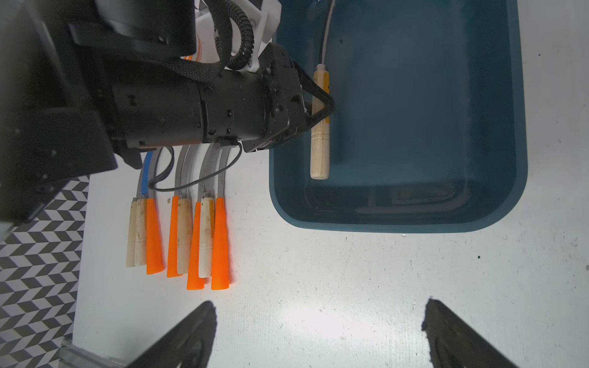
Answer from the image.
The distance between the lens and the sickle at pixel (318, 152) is 26.3 centimetres.
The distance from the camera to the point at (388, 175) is 25.7 centimetres.
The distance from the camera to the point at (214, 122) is 16.7 centimetres.
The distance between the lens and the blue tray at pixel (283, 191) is 27.7 centimetres.
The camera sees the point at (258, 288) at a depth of 33.2 centimetres.
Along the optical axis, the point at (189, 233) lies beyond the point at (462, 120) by 16.3 centimetres.
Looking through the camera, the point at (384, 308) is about 25.5 centimetres away.
